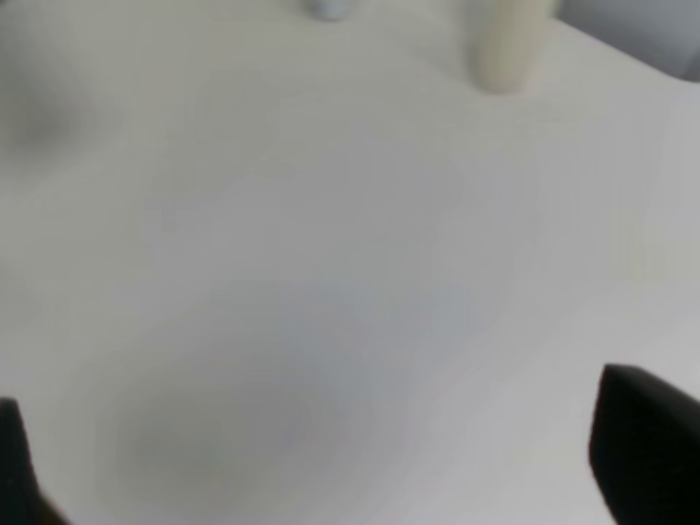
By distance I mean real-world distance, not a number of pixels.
Q: How far is point (198, 486) from point (546, 473)? Reply in plain English.
A: The segment joining point (198, 486) and point (546, 473) has a length of 18.8cm.
Q: Tell me the distance from the viewpoint to point (487, 471). Reply in plain English.
A: The image puts point (487, 471) at a depth of 36.7cm.
Q: Which is the closer of the two, point (293, 220) or point (198, 486)? Reply in plain English.
A: Measured from the camera, the closer of point (293, 220) and point (198, 486) is point (198, 486).
